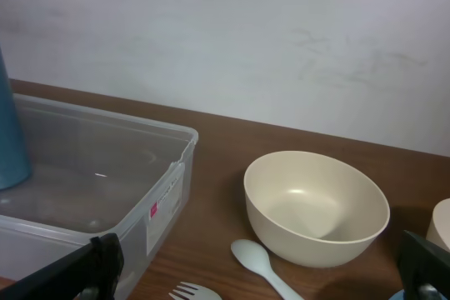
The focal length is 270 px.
Query: If a hand at the photo's centre retreats from the cream bowl @ (318,211), does it go right or left?
Result: left
Query: Where should a robot be, left or right of the cream bowl @ (318,211), to pull it away from the side edge of the picture it's nearest?
Result: left
